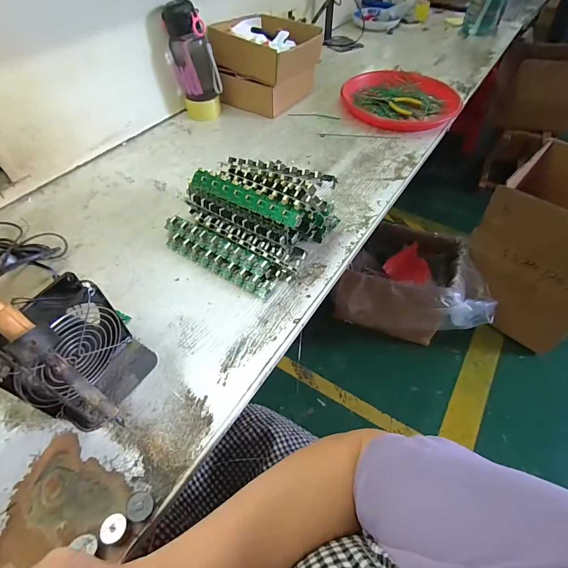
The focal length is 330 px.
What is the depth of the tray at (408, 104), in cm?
85.0
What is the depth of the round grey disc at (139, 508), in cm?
31.6
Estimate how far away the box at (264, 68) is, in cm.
82.6
